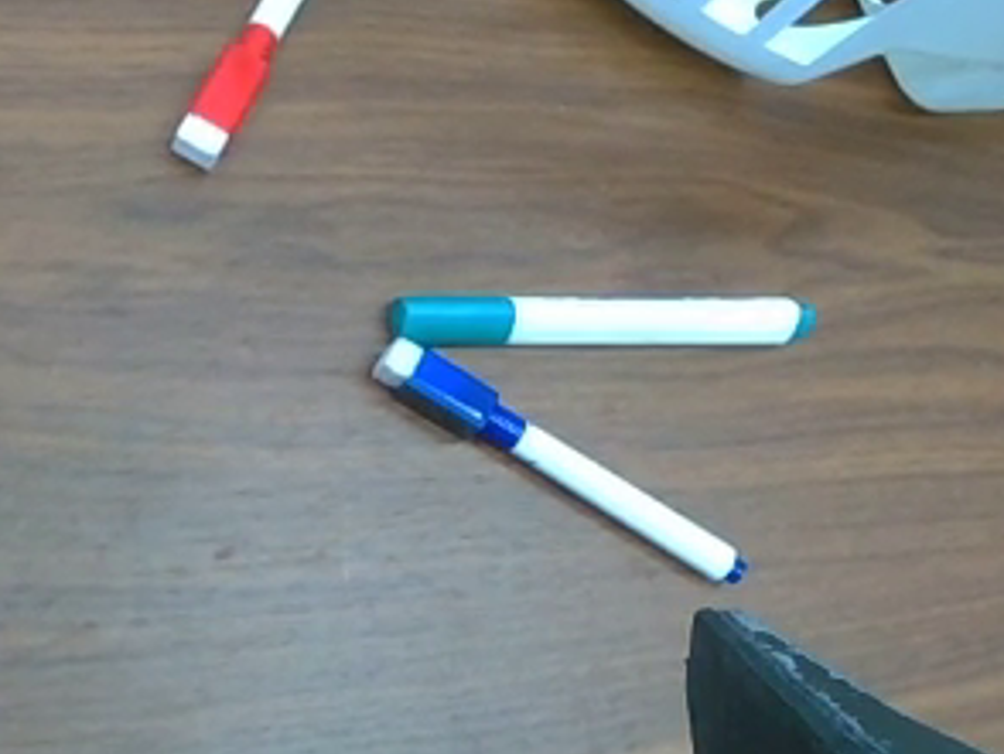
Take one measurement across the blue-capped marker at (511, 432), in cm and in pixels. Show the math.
Physical size ≈ 11.0 cm
Edge pixels: (384, 356), (742, 570)
Size in pixels = √((742 − 384)² + (570 − 356)²) = 417 px
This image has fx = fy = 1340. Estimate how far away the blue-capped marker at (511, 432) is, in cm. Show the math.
Depth = focal length × physical size ÷ size in pixels = 1340 × 11.0 ÷ 417 = 35.3 cm
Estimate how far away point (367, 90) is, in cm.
35.8
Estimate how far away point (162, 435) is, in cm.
31.7
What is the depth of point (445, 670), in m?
0.326
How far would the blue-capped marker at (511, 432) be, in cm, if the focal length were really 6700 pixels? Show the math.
Depth = focal length × physical size ÷ size in pixels = 6700 × 11.0 ÷ 417 = 176.7 cm
